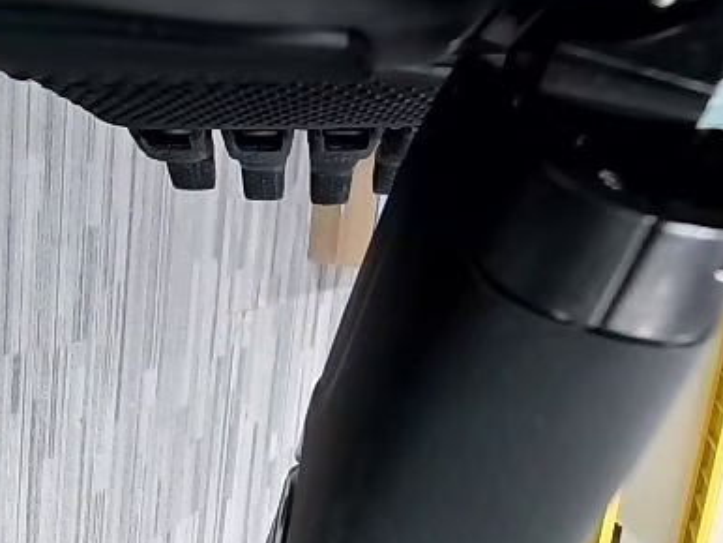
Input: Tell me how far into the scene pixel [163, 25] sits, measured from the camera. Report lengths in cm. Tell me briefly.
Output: Somewhere near 5.8 cm.
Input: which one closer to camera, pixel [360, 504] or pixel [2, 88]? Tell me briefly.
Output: Pixel [360, 504], I think.
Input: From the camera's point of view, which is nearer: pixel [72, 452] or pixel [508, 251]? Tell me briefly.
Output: Pixel [508, 251], by the look of it.
